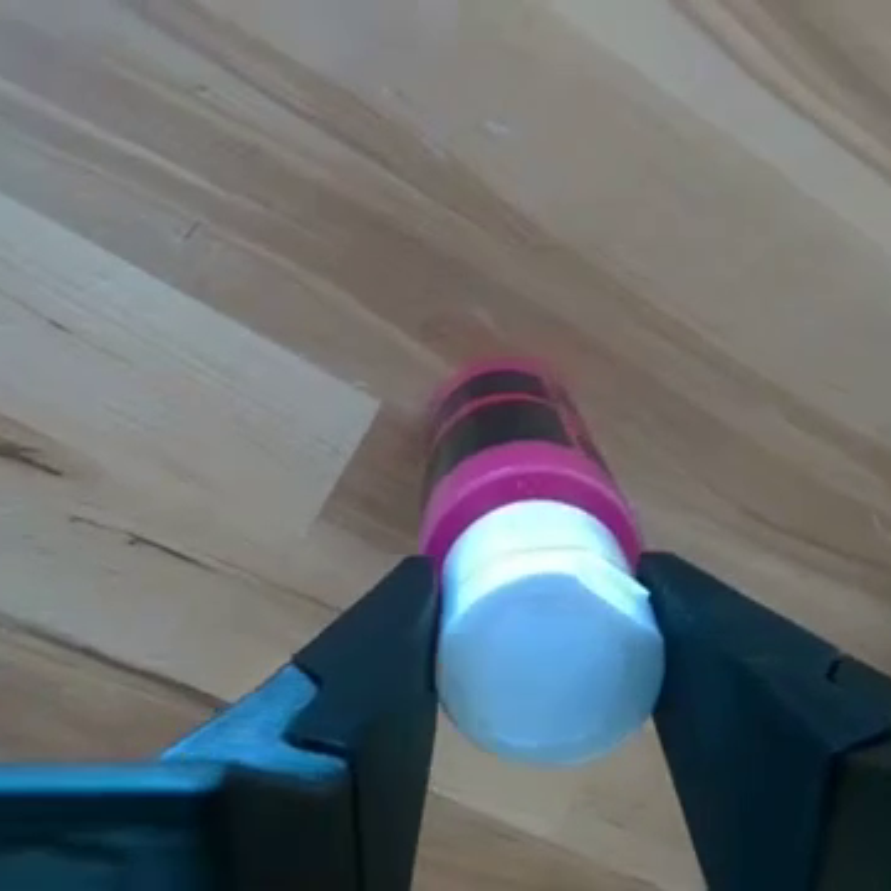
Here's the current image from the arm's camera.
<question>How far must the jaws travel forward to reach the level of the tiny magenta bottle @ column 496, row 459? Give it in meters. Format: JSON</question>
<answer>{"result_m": 0.011}</answer>
